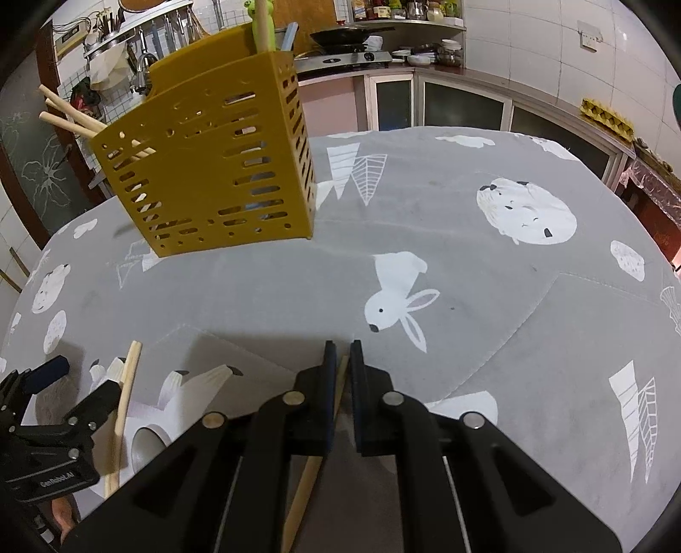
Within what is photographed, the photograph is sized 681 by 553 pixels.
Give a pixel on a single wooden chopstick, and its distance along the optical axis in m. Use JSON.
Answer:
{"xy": [311, 472], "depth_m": 0.092}

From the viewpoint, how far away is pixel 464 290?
143mm

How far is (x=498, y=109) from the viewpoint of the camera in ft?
2.581

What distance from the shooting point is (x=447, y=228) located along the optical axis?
0.574ft

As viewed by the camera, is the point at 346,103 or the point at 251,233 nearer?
the point at 251,233

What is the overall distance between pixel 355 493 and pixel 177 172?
0.680 feet

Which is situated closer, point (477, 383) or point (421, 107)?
point (477, 383)

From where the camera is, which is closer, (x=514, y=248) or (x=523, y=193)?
(x=514, y=248)

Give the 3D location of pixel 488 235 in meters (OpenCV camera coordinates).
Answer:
(0.107, -0.031, 0.168)

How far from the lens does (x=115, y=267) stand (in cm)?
19.7

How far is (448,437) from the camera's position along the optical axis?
0.067 metres

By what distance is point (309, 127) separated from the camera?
1019 mm

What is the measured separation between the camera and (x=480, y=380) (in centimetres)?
10.9

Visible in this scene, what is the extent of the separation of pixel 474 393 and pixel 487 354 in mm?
23

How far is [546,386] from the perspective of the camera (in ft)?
0.322

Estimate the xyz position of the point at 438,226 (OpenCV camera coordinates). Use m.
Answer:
(0.070, -0.037, 0.177)

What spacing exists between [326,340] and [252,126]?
12.4cm

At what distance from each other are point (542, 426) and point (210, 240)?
9.89 inches
